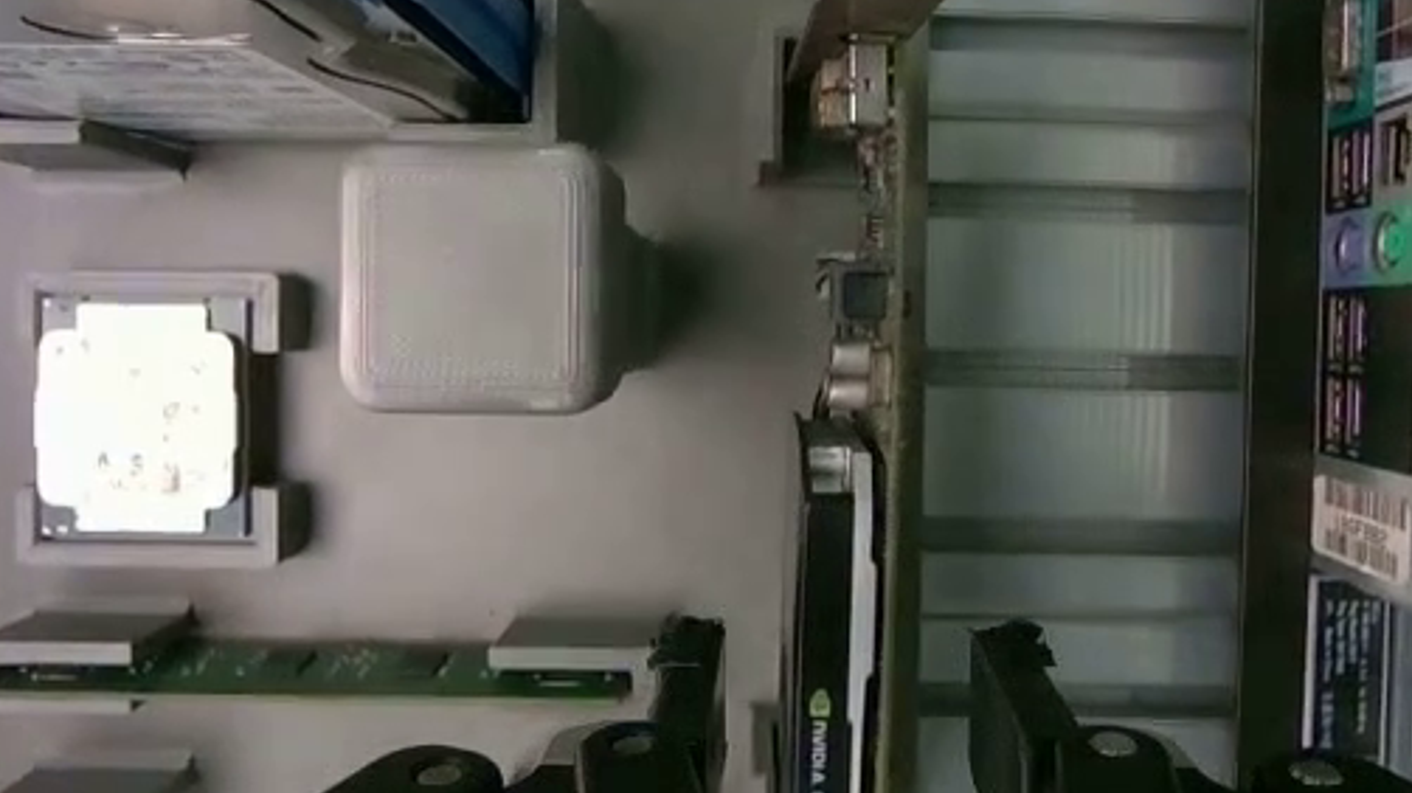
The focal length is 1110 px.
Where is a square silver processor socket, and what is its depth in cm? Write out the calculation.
Position in the image: (153, 409)
Edge pixels: (161, 274), (161, 566)
Size in pixels = 566 - 274 = 292 px
Real size ≈ 6.5 cm
Distance from the camera = focal length × real size / size in pixels = 1110 × 6.5 / 292 = 24.7 cm
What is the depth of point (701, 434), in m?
0.257
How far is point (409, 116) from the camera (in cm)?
21.1
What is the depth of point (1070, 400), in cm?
26.3
